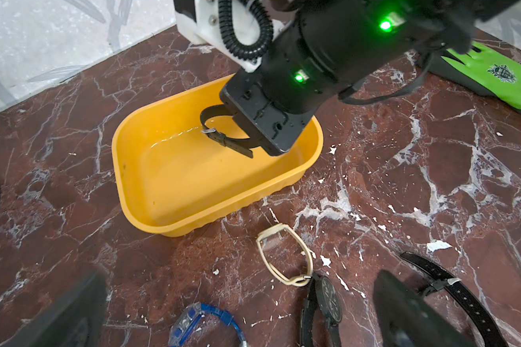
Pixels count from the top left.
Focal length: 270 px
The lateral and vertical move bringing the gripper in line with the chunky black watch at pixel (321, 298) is 8 centimeters right and 16 centimeters down.
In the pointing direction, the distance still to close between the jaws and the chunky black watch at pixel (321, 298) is 10 centimeters.
